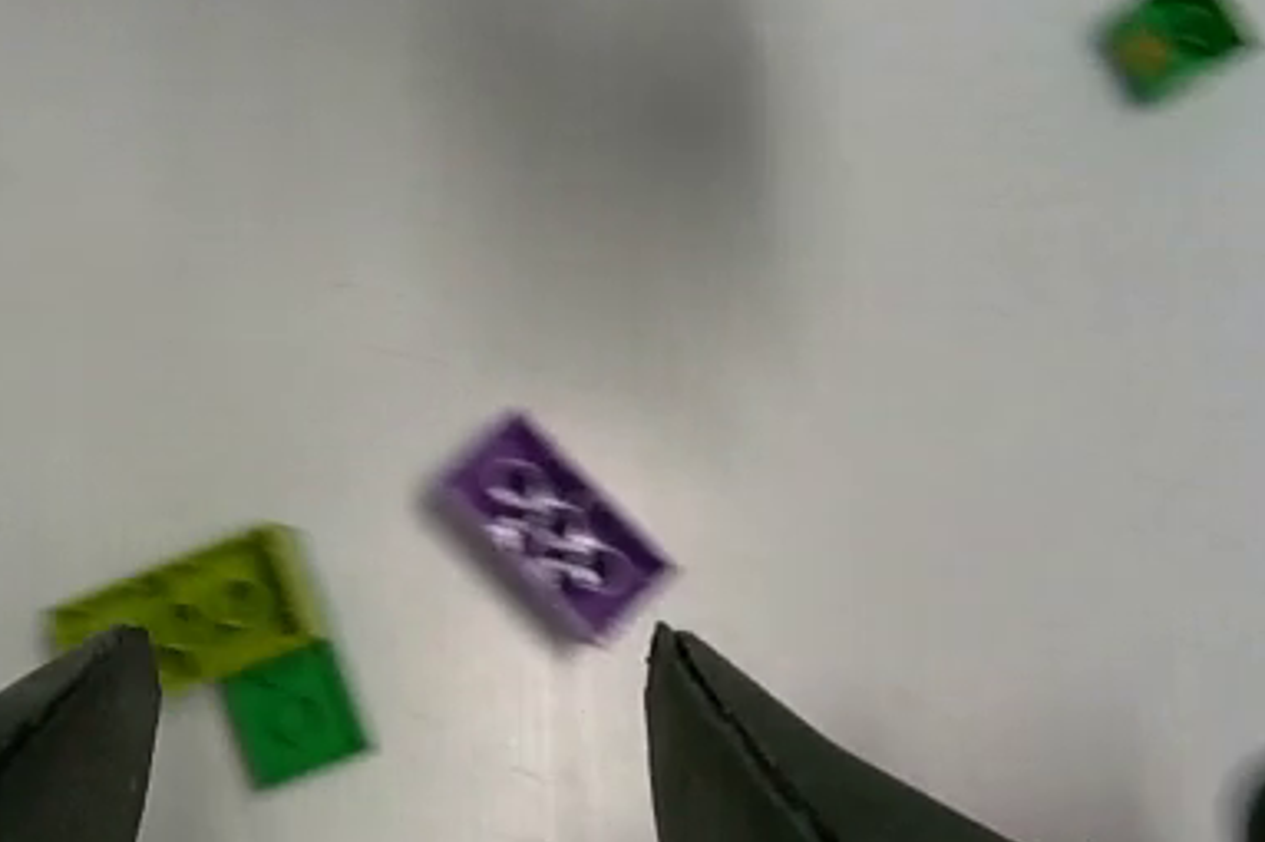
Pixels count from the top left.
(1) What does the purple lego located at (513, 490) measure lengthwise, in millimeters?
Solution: 62 mm.
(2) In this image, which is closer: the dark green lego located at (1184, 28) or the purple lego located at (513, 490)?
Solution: The purple lego.
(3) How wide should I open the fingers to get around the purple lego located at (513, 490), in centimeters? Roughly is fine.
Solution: 3 cm.
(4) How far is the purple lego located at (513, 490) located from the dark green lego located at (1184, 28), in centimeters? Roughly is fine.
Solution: 28 cm.
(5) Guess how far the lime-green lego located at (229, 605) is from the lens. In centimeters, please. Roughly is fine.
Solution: 33 cm.
